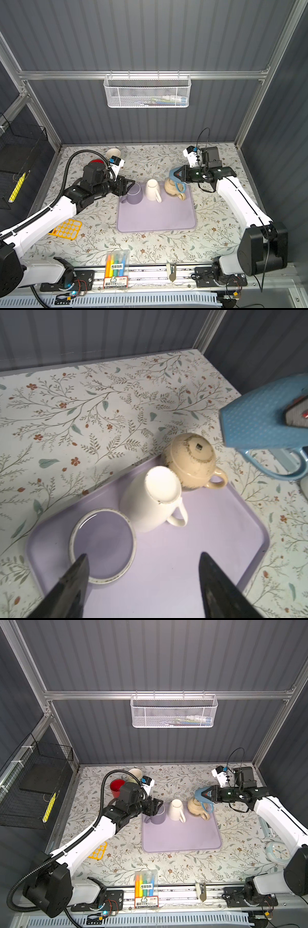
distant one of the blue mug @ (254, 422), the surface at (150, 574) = The surface at (150, 574)
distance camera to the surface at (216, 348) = 27.1 inches
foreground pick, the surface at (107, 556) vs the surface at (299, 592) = The surface at (107, 556)
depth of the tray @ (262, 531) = 15.0 inches
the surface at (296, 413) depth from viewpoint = 7.3 inches
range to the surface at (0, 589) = 8.1 inches
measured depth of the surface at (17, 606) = 8.0 inches
